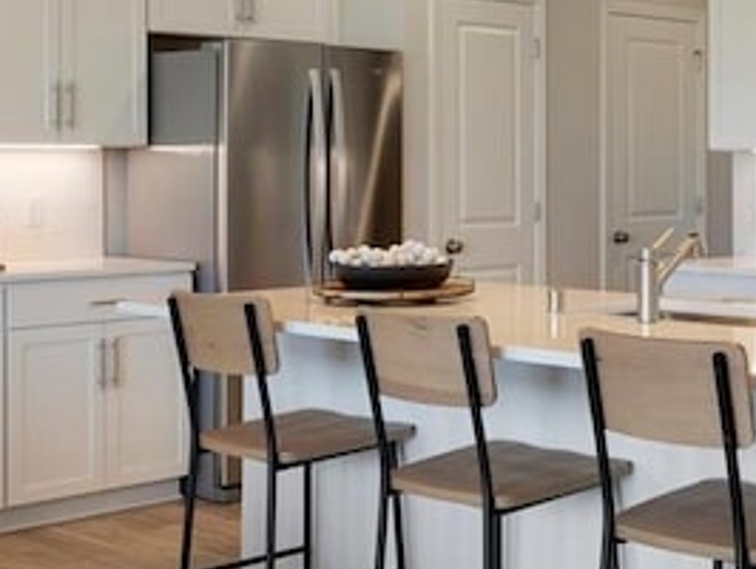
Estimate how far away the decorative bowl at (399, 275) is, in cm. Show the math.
Opposite edges: (331, 277), (450, 276)
True size ≈ 32.0 cm
Apparent size = sqrt((450 - 331)^2 + (277 - 276)^2) = 119 px
Focal length ≈ 1500 px
Distance from the camera = focal length * true size / apparent size = 1500 * 32.0 / 119 = 403.4 cm
